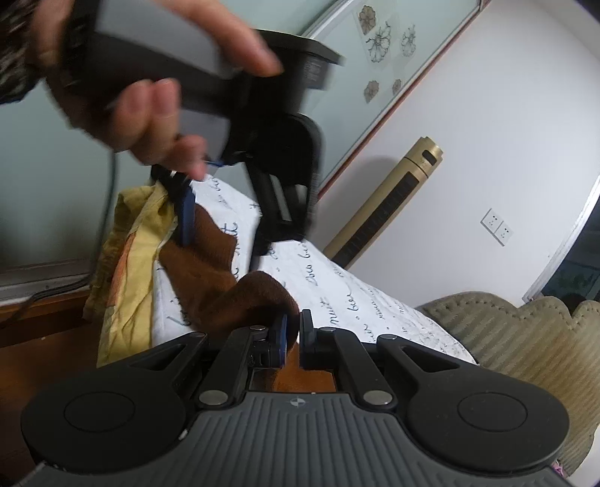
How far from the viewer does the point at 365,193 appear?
125.9cm

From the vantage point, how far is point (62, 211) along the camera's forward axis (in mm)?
397

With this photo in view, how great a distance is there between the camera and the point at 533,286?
3.278ft

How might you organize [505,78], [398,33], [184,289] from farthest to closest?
[505,78] → [398,33] → [184,289]

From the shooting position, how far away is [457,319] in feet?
3.585

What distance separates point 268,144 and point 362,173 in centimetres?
117.5

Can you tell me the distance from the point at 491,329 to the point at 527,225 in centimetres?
52.6

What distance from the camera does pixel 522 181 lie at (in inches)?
38.81

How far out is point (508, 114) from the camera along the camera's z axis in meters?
0.967

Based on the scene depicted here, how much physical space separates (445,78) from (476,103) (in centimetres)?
20.1

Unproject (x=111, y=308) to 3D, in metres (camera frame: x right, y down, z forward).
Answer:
(-0.144, 0.045, 0.179)

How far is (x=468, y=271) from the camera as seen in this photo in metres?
1.118

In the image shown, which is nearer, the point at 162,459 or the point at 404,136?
the point at 162,459

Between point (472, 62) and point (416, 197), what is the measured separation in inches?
33.64

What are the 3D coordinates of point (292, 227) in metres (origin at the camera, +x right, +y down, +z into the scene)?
(-0.003, -0.016, 0.188)

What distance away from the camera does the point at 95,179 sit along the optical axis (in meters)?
0.421

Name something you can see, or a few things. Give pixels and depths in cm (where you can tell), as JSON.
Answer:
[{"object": "ribbed olive headboard", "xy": [525, 337], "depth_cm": 96.4}, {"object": "sock", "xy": [210, 270]}, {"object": "gold tower fan", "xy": [386, 209], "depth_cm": 102.2}]

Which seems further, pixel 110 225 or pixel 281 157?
pixel 110 225
